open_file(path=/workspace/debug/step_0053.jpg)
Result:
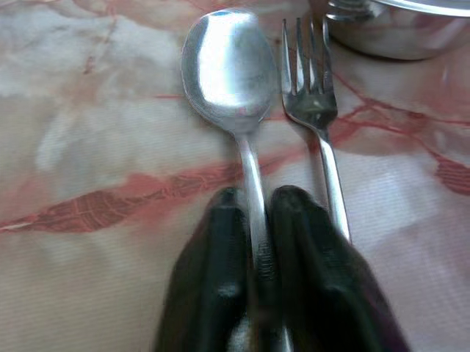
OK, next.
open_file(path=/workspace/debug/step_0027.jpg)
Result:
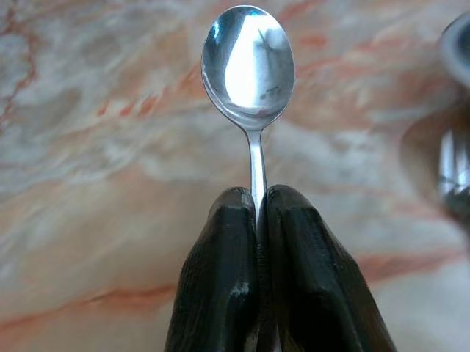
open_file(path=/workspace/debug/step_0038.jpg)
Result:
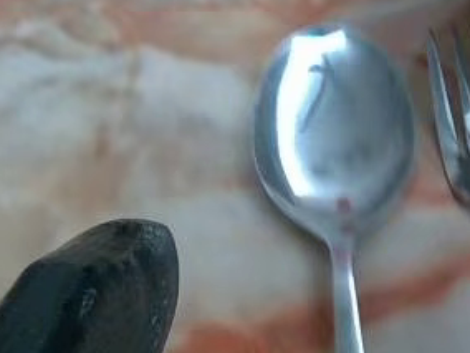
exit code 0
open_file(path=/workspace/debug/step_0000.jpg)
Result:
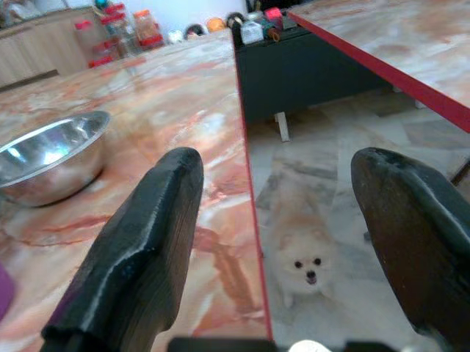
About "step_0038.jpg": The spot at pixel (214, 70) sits 214 millimeters from the camera.
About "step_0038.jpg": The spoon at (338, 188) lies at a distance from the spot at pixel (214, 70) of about 72 millimeters.
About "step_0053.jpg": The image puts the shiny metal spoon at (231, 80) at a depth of 132 millimeters.
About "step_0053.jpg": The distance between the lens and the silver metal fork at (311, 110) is 128 millimeters.
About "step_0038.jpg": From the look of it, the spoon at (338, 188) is 159 millimeters from the camera.
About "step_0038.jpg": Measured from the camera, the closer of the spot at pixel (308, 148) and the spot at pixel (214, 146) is the spot at pixel (308, 148).
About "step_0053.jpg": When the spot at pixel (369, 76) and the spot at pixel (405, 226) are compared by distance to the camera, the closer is the spot at pixel (405, 226).
